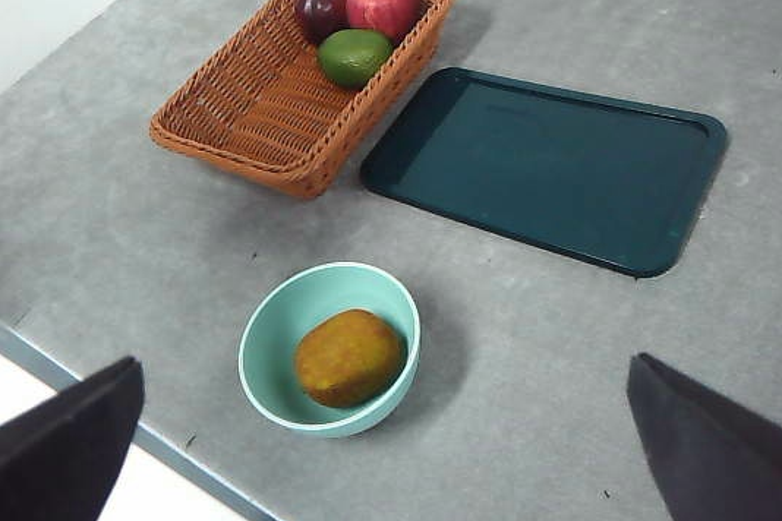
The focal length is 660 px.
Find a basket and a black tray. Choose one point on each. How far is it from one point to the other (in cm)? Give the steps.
Basket: pixel (249, 110), depth ≈ 66.6 cm
Black tray: pixel (546, 169), depth ≈ 53.7 cm
Difference in the image plane ≈ 27.7 cm
Depth difference = 66.6 - 53.7 = 12.9 cm
Distance = √(difference in the image plane² + depth difference²) = √(27.7² + 12.9²) = 30.6 cm
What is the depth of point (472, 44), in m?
0.667
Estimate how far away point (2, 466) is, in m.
0.085
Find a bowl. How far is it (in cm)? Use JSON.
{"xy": [265, 373], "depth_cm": 43.9}
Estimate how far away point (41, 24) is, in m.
1.489
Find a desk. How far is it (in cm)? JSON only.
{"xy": [549, 353], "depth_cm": 44.1}
